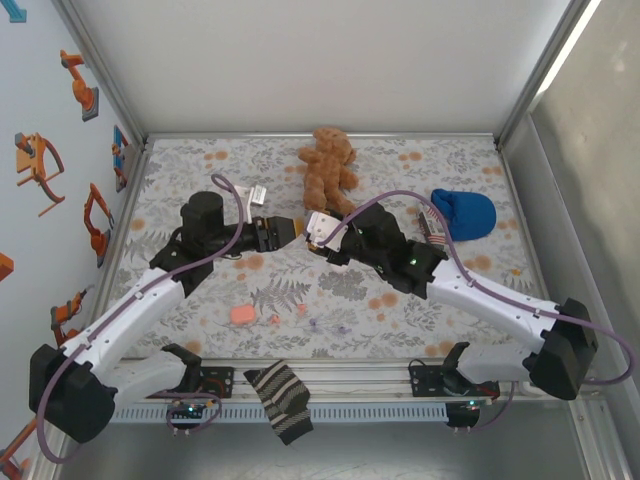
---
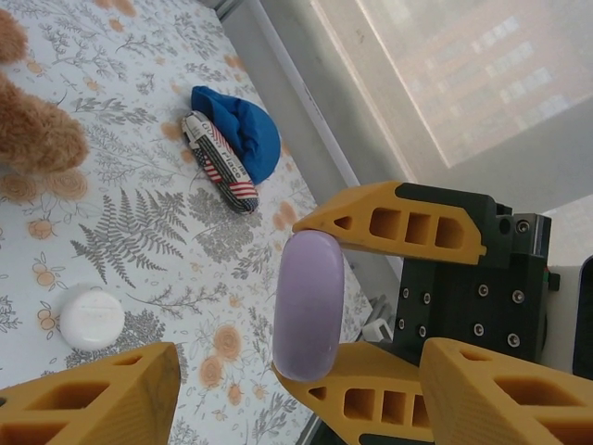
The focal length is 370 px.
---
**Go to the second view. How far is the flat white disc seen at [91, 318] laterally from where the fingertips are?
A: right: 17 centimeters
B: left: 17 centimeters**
B: left: 17 centimeters

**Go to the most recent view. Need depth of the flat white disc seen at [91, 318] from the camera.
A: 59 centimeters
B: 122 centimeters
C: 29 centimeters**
C: 29 centimeters

